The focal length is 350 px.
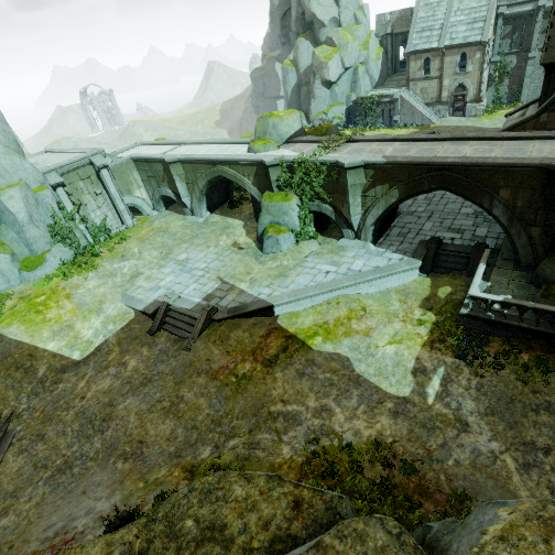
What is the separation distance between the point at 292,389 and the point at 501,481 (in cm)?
786

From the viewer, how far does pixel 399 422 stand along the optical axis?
1263cm

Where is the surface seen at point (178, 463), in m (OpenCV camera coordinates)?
(-3.68, 7.01, 13.31)

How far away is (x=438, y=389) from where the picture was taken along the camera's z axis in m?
13.3

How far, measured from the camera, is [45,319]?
1990 cm

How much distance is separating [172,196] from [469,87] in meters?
35.8

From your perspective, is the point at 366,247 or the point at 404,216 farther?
the point at 404,216

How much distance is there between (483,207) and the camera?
51.1 ft

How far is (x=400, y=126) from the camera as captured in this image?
1703 inches

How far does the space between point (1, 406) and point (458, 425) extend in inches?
766

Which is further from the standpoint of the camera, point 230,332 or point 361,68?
point 361,68

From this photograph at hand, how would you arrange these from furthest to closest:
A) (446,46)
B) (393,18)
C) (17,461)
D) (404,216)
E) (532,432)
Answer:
(393,18)
(446,46)
(404,216)
(17,461)
(532,432)

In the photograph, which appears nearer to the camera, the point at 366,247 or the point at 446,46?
the point at 366,247

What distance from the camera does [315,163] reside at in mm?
19490

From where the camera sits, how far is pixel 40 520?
12156 millimetres

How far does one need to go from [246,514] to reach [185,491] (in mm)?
1072

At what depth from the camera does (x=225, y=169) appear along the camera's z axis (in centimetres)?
2381

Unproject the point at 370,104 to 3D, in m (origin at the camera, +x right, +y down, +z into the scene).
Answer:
(11.92, -21.97, 44.74)

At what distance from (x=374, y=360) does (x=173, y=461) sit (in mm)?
9010

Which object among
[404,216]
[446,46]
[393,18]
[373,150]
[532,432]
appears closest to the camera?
[532,432]

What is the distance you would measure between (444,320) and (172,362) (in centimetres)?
1289

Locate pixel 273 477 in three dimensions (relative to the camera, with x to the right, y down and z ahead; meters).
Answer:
(-0.05, 2.98, 5.18)

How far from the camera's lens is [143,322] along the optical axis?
65.1 ft
